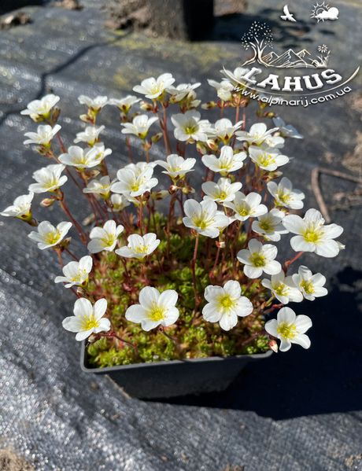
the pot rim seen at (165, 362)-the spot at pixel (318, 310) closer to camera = pot rim seen at (165, 362)
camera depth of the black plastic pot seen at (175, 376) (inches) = 10.8
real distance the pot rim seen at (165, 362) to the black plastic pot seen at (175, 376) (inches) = 0.8
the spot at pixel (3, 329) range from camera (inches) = 12.5
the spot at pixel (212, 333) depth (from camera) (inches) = 10.6
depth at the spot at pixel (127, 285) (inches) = 10.9
